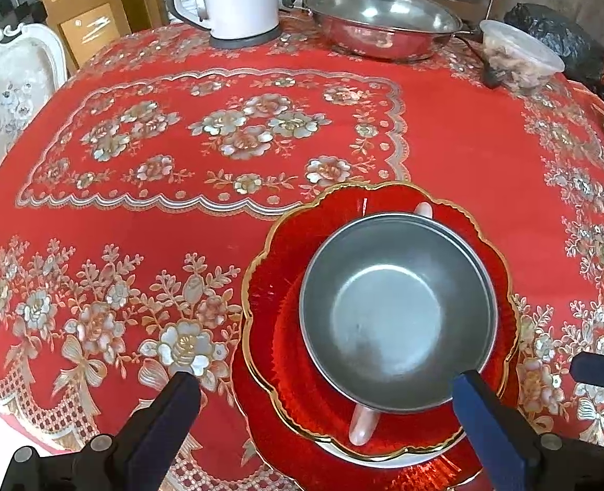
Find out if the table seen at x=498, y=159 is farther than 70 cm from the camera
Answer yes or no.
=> no
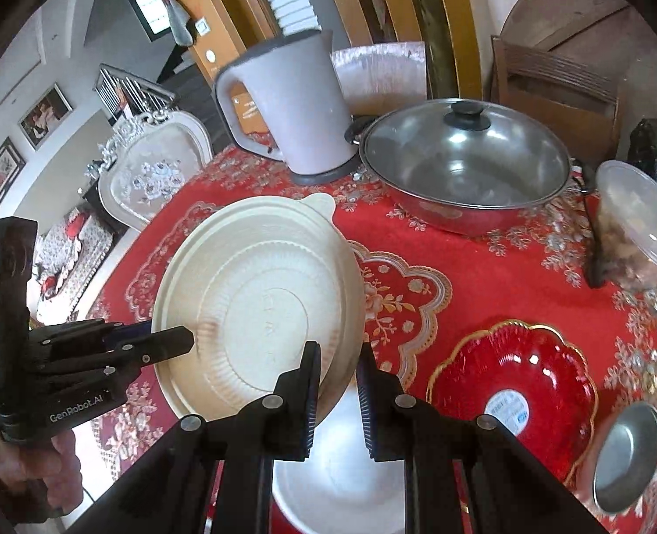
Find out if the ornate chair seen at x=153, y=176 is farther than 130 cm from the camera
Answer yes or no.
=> no
